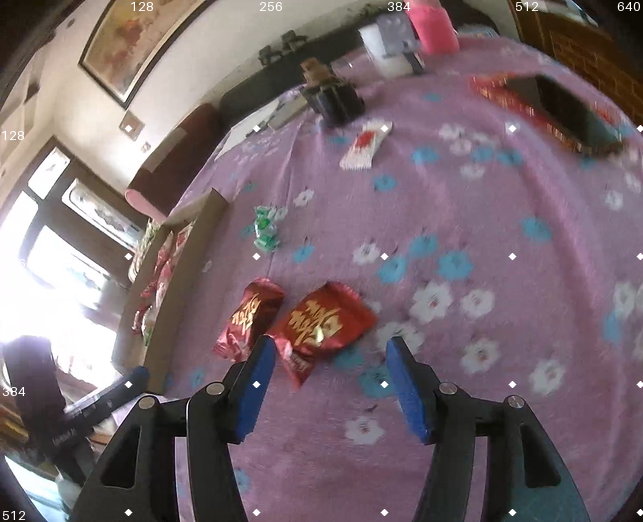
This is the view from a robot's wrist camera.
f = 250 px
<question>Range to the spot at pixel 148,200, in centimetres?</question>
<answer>It's 111.7cm away.</answer>
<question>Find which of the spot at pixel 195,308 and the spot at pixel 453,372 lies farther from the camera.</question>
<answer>The spot at pixel 195,308 is deeper.</answer>
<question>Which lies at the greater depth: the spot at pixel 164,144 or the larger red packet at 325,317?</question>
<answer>The spot at pixel 164,144 is the farther one.</answer>
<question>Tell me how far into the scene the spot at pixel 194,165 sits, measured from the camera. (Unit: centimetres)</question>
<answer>Looks like 136.4cm.</answer>
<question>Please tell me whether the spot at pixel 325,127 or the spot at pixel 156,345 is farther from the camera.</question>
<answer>The spot at pixel 325,127, by depth.</answer>
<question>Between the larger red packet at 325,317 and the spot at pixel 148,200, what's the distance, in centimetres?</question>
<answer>Roughly 150.0cm.</answer>
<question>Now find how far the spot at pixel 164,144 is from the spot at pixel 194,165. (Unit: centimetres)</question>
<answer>My estimate is 27.3cm.</answer>
